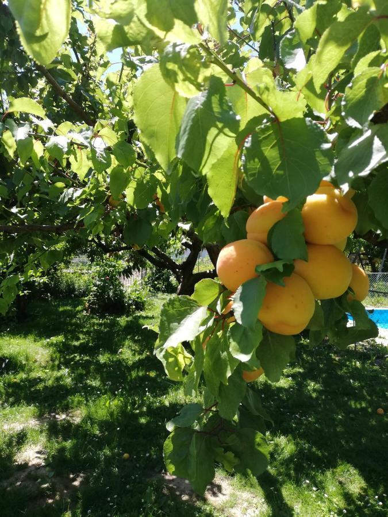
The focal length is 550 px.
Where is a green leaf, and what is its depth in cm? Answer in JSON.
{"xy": [212, 142], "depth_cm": 36.9}
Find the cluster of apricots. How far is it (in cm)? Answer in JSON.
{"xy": [306, 274], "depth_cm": 44.9}
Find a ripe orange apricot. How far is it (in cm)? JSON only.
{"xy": [287, 306], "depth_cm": 42.7}
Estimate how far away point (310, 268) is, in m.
0.447
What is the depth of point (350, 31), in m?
0.380
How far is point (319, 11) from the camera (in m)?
0.472
